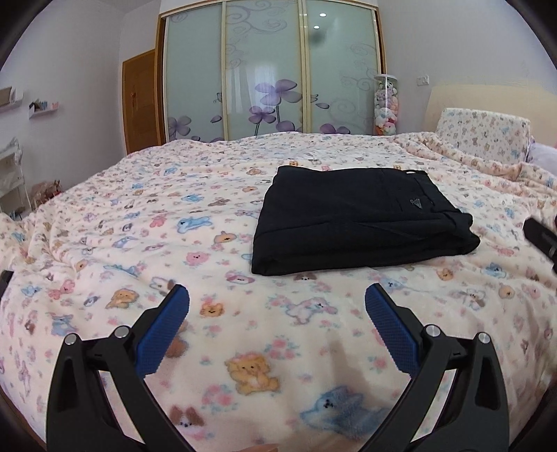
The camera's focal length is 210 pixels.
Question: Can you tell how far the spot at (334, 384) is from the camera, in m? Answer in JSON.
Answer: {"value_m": 0.092}

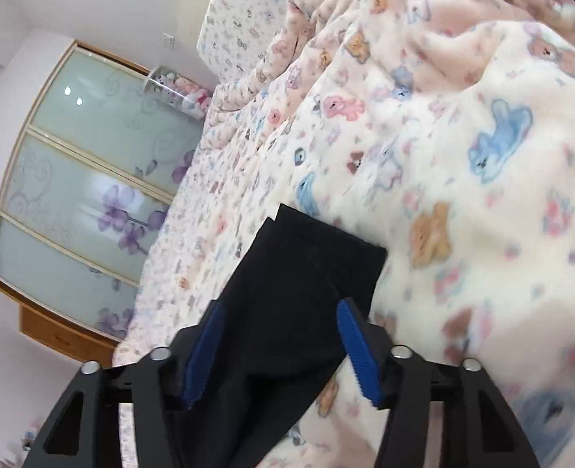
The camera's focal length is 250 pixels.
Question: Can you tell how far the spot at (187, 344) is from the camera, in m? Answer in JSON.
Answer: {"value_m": 0.080}

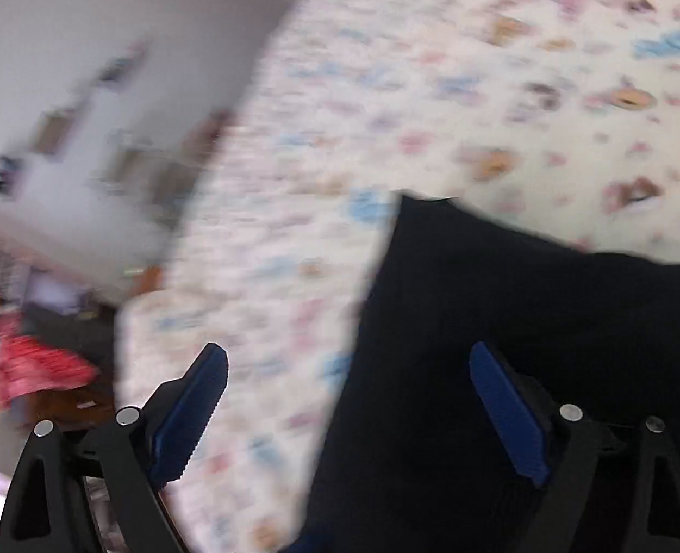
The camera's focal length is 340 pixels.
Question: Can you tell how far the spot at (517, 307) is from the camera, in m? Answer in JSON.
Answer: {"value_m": 0.119}

